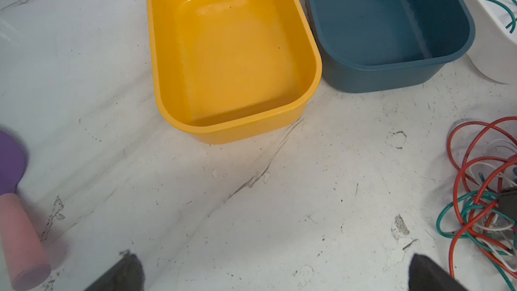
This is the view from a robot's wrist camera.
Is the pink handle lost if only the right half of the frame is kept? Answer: Yes
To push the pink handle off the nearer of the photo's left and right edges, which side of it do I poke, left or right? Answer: Right
